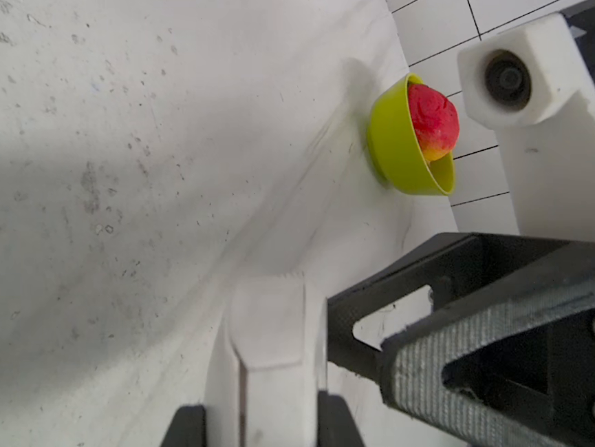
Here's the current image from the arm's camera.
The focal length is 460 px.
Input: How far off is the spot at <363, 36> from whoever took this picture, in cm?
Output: Around 52.0 centimetres
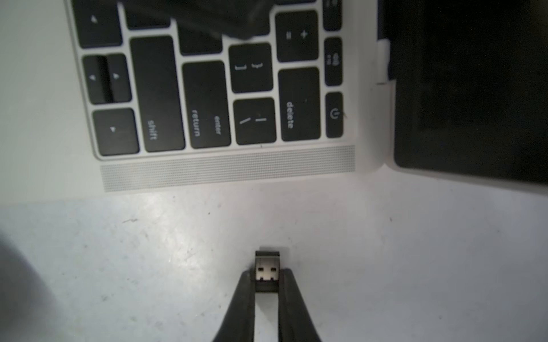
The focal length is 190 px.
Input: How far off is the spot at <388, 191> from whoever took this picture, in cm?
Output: Around 9.3 centimetres
